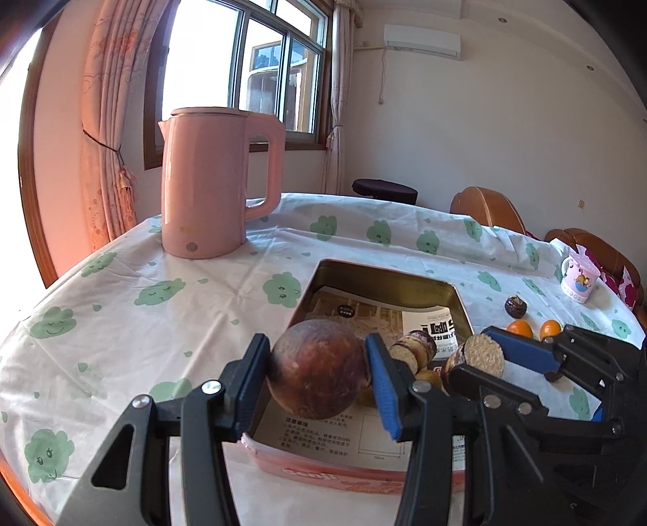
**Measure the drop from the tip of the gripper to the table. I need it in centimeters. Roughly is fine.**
The tips are 6 cm up.

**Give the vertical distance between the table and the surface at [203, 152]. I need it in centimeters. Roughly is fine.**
Its height is 14 cm.

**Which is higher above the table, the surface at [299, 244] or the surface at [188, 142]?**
The surface at [188, 142] is higher.

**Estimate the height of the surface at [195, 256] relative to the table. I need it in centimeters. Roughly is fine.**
It's 0 cm up.

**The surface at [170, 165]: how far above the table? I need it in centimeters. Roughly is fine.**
It's 13 cm up.

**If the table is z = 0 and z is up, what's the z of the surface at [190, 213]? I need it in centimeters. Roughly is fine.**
Its height is 6 cm.

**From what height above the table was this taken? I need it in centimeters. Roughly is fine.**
It's 16 cm up.

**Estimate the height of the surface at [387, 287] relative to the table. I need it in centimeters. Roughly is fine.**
It's 2 cm up.

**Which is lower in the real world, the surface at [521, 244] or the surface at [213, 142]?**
The surface at [521, 244] is lower.

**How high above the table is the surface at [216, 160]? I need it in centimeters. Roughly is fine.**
Its height is 13 cm.

